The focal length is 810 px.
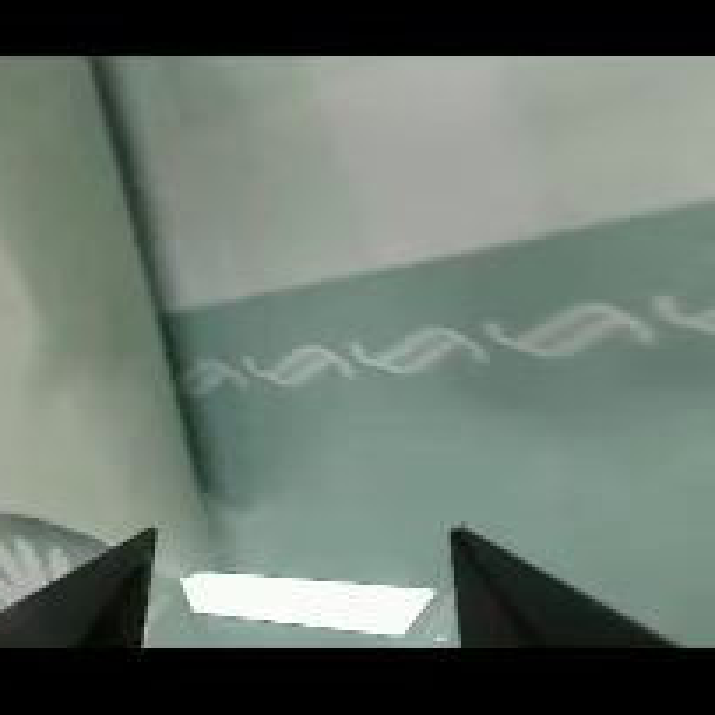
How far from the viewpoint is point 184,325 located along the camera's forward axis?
0.735 feet

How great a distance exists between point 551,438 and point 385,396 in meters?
0.04

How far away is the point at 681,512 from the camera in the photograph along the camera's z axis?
0.17m

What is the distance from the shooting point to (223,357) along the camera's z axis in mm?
221

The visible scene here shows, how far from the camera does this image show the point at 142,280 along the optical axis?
0.22m

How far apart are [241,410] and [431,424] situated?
0.194 feet

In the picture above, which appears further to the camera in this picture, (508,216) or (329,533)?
(329,533)

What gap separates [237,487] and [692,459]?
0.12m

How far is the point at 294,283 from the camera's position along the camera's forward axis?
7.87 inches

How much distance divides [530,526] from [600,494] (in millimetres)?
19

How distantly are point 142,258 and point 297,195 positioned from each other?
5.7 cm

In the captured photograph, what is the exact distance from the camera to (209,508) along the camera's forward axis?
0.24 metres

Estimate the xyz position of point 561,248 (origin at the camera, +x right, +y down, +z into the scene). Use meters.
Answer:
(0.040, -0.021, 0.164)

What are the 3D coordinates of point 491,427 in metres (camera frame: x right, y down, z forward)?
(0.030, 0.016, 0.184)

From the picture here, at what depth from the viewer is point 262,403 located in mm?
219

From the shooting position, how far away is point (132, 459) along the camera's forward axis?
227mm

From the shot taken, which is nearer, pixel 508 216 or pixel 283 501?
pixel 508 216

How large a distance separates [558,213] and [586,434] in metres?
0.05

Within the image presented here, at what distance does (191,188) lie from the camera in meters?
0.21

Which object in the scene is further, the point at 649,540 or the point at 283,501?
the point at 283,501

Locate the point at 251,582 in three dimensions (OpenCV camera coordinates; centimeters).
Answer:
(-3.3, 7.0, 24.7)
